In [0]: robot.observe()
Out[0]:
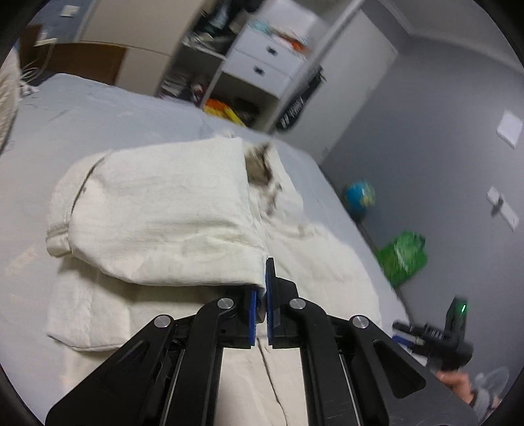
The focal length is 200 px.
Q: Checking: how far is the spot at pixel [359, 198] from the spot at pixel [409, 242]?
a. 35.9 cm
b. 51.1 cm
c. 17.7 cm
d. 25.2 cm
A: b.
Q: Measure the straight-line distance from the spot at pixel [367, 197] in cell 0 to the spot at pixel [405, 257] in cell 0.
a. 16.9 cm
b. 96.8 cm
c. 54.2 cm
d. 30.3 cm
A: c.
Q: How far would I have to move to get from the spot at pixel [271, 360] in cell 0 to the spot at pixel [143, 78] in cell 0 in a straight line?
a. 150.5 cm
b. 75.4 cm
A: a.
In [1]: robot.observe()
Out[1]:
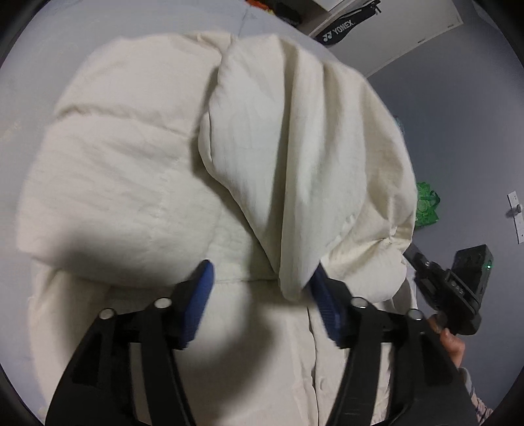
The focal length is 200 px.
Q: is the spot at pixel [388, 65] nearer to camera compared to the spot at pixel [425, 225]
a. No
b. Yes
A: a.
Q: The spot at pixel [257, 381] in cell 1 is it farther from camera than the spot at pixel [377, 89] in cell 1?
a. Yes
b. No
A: b.
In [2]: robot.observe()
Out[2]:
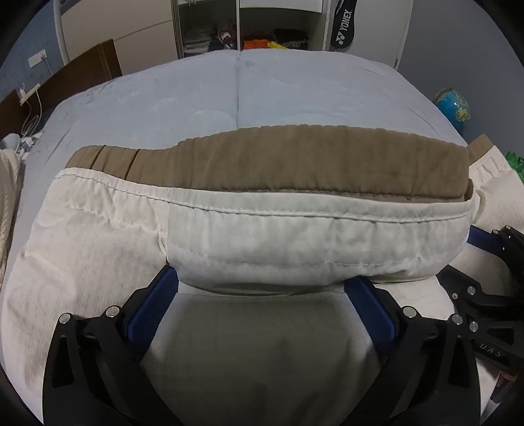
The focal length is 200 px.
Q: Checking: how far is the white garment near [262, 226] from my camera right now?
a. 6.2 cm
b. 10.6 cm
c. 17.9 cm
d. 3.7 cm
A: b.
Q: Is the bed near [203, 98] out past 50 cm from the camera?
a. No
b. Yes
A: a.
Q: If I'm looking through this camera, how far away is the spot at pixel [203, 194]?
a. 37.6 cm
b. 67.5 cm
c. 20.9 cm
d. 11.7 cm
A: d.
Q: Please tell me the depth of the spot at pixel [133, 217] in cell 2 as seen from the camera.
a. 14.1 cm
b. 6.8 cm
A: a.
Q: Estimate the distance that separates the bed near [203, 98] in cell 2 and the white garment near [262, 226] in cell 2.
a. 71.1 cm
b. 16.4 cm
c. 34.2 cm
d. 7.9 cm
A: c.
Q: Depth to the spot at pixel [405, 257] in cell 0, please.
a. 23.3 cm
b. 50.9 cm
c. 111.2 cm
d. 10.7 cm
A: c.
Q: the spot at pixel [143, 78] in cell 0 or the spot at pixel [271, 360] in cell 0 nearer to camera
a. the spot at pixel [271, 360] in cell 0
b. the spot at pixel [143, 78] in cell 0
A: a.
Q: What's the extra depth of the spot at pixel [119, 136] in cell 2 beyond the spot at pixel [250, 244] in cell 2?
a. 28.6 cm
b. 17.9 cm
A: b.
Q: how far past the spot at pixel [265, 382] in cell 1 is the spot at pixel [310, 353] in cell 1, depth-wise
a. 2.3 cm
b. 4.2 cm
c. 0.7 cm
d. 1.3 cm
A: b.
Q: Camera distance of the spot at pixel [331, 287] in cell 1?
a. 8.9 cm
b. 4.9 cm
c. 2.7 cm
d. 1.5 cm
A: a.
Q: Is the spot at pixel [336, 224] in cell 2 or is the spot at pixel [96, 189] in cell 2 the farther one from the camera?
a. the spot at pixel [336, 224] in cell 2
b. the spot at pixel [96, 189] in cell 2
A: b.
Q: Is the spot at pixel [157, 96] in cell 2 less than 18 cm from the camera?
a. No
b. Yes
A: a.
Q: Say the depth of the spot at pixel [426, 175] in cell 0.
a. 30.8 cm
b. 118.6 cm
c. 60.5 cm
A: b.
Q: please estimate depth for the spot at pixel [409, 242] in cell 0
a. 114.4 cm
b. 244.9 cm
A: a.
